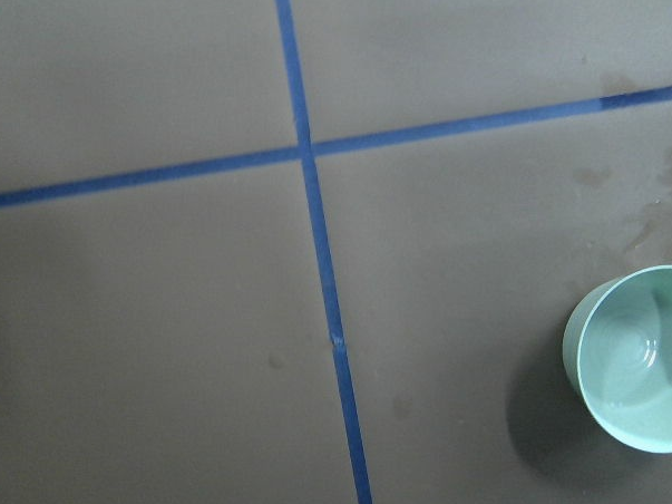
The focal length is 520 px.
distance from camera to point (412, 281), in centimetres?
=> ~36.0 centimetres
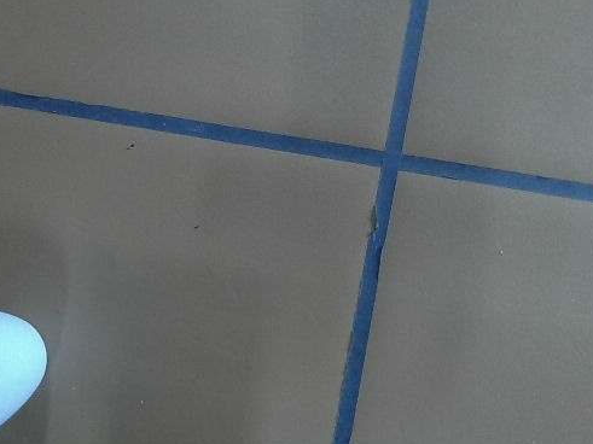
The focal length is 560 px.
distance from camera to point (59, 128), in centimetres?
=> ~34.4 centimetres
